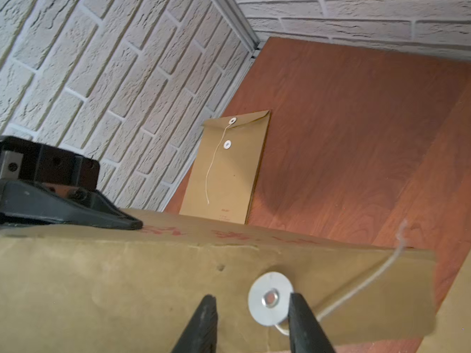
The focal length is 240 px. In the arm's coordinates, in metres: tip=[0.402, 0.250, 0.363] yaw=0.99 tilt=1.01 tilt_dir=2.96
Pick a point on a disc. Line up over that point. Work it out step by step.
Disc: pixel (270, 293)
Spot straight below the gripper: (374, 297)
Offset right in the picture ≈ -0.014 m
Offset up in the picture ≈ 0.005 m
Picture right, in the arm's axes = (cos(yaw), sin(yaw)) = (cos(0.99), sin(0.99)) = (0.549, 0.836)
Picture up, in the arm's axes = (-sin(yaw), cos(yaw)) = (-0.836, 0.549)
Move = offset right * picture right + offset up * picture up = -0.014 * (0.549, 0.836) + 0.005 * (-0.836, 0.549) = (-0.012, -0.009) m
Target = tip + move = (0.402, 0.250) + (-0.012, -0.009) = (0.390, 0.241) m
Length of the move = sqrt((-0.012)^2 + (-0.009)^2) = 0.015 m
Lined up already (within 0.02 m)? 0.015 < 0.02, so yes
